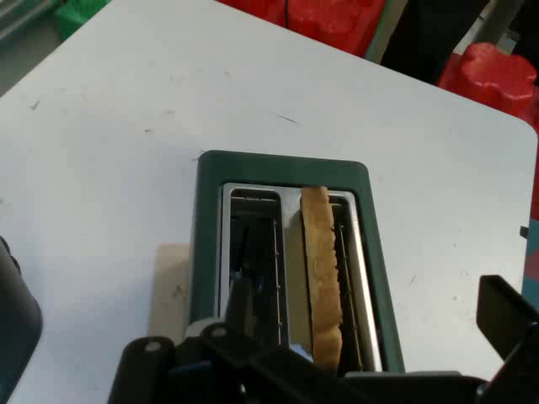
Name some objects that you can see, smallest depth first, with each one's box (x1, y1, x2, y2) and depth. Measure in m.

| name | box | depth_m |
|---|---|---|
| bread slice | [301, 187, 342, 372] | 0.286 |
| green plastic object | [189, 151, 404, 372] | 0.358 |
| green toaster | [189, 151, 404, 375] | 0.387 |
| dark gray object | [0, 237, 42, 403] | 0.389 |
| red plastic stool | [438, 43, 539, 220] | 0.822 |
| red plastic stool | [288, 0, 385, 56] | 0.960 |

